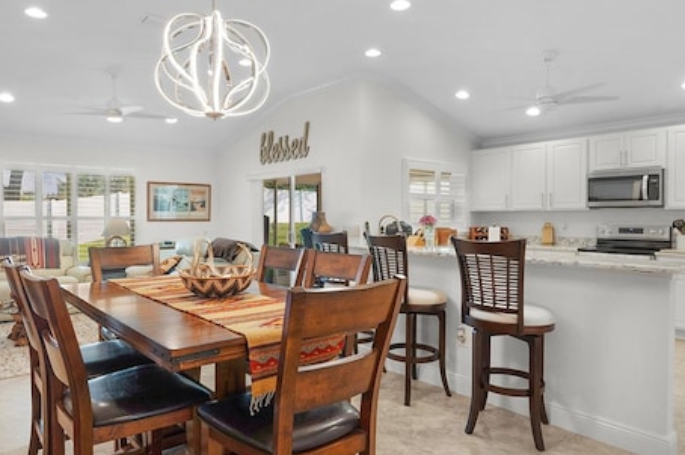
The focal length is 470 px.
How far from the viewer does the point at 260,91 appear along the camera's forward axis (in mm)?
6012

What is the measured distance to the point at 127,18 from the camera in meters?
3.85

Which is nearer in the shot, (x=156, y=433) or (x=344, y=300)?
(x=344, y=300)

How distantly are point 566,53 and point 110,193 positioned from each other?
6.20 metres

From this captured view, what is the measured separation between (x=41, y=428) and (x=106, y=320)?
65cm

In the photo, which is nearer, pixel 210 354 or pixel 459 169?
pixel 210 354

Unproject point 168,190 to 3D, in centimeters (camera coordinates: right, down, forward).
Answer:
(-283, -60, 742)

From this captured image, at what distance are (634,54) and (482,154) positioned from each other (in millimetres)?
2532

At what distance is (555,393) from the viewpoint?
9.73 feet

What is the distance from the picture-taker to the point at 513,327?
266 centimetres

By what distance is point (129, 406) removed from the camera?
5.15ft

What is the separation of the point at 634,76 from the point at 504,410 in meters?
3.69

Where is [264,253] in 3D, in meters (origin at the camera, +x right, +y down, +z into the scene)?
(-0.46, 0.15, 2.74)

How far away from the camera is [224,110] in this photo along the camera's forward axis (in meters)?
2.36

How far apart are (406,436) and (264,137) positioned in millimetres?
4858

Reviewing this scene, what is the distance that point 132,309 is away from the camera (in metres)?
1.82

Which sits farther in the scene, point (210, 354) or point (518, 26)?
point (518, 26)

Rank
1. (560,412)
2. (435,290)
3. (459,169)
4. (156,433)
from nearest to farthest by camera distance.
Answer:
1. (156,433)
2. (560,412)
3. (435,290)
4. (459,169)

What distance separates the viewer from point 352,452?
148 centimetres

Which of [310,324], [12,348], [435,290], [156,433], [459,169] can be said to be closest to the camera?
[310,324]

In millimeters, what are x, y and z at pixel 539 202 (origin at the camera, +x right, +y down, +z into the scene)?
(2586, -334, 6473)

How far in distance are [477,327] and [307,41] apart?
3.18 m

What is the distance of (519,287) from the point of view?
261 centimetres
